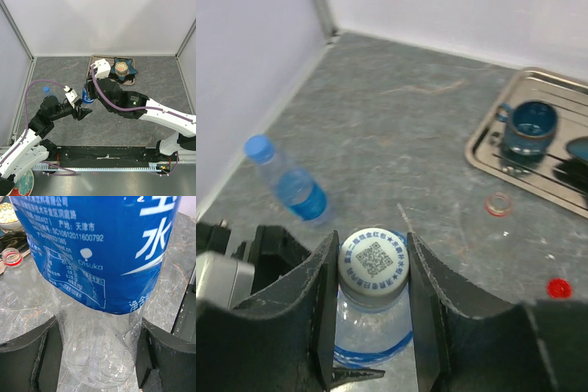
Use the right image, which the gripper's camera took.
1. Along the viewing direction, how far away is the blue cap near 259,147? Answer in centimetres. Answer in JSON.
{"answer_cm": 38.3}
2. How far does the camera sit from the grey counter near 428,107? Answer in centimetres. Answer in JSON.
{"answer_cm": 65.2}
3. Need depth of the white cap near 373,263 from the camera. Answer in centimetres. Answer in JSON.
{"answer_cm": 12.5}
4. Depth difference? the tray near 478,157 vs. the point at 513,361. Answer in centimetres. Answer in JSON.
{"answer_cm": 53.5}
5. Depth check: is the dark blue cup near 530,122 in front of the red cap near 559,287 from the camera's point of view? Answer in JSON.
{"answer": false}
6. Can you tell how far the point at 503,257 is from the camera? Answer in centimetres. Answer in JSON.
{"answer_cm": 49.9}
